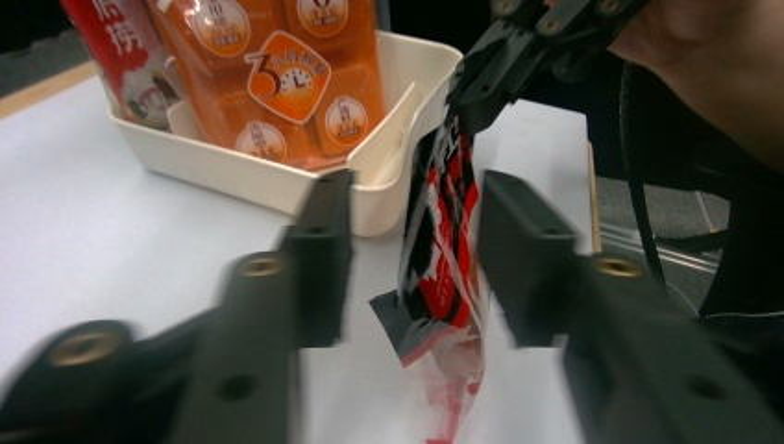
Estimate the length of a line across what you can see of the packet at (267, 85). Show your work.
Actual size ≈ 13.7 cm
Edge pixels: (185, 85), (379, 85)
Size in the image = 379 - 185 = 194 px
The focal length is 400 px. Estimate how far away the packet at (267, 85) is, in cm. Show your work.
Depth = focal length · actual size / size in the image = 400 · 13.7 / 194 = 28.2 cm
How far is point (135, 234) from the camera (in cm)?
26.9
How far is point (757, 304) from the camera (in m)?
0.367
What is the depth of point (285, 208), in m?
0.279
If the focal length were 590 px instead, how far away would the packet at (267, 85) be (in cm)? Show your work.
Depth = focal length · actual size / size in the image = 590 · 13.7 / 194 = 41.7 cm
